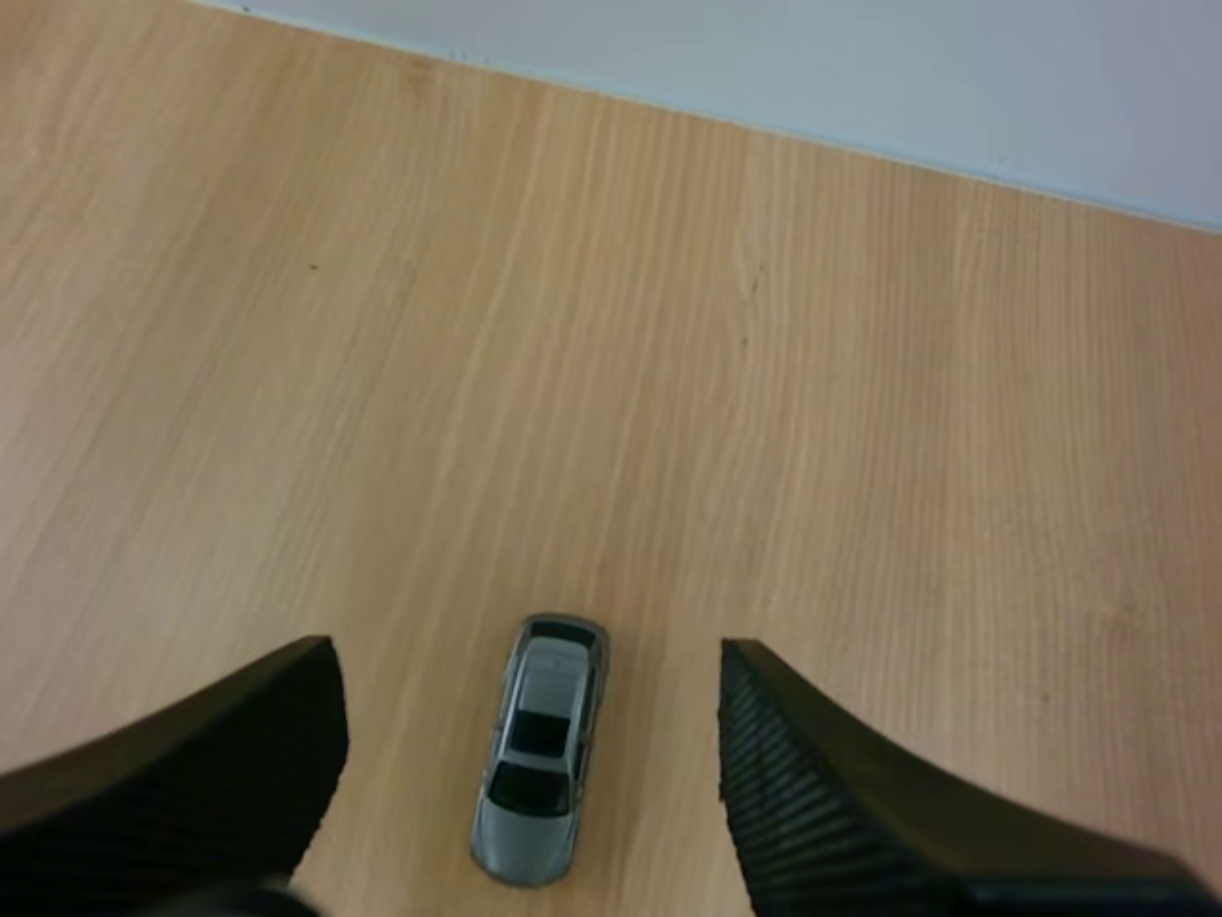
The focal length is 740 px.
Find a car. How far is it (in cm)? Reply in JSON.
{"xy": [531, 788], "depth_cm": 18.3}
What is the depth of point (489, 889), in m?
0.192
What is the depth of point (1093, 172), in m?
0.276
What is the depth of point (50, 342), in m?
0.233
